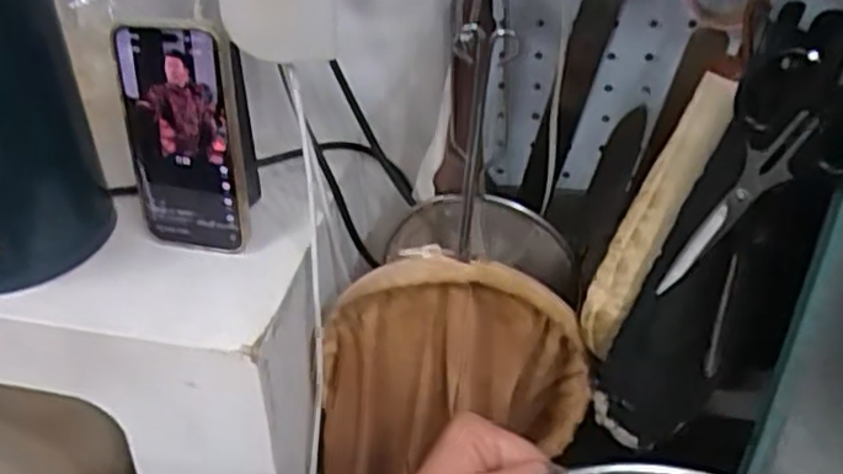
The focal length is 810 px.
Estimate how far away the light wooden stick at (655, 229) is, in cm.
48.0
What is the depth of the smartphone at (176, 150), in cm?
53.0
